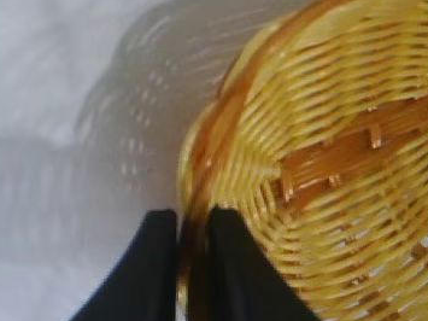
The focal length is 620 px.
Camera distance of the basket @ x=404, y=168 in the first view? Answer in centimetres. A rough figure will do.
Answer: approx. 20 cm
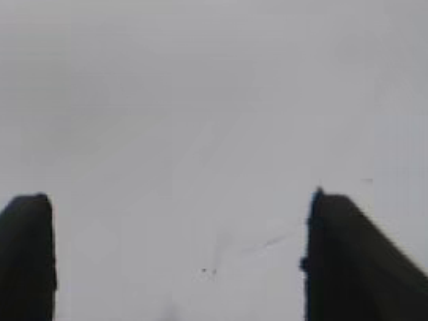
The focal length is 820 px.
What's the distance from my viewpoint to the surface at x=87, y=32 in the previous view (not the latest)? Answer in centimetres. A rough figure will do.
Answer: approx. 18 cm
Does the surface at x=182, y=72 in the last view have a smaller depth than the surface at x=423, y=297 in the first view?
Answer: no
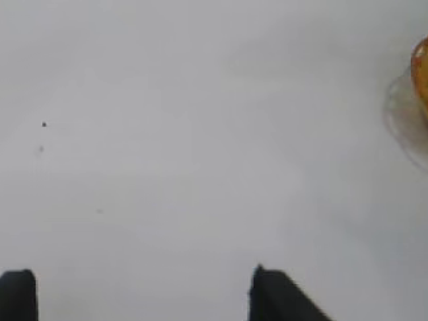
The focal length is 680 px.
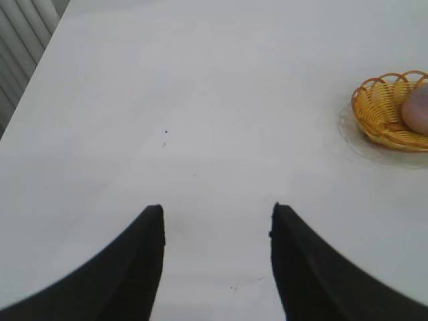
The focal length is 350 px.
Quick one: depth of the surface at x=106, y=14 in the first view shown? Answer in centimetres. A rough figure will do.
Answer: approx. 18 cm
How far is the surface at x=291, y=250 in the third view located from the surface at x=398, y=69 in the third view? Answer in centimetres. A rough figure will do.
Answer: approx. 17 cm
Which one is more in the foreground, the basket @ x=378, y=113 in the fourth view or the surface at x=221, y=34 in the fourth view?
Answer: the basket @ x=378, y=113 in the fourth view
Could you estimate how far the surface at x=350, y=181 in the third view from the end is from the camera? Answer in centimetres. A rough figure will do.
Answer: approx. 34 cm
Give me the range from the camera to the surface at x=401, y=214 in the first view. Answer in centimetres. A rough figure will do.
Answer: approx. 20 cm
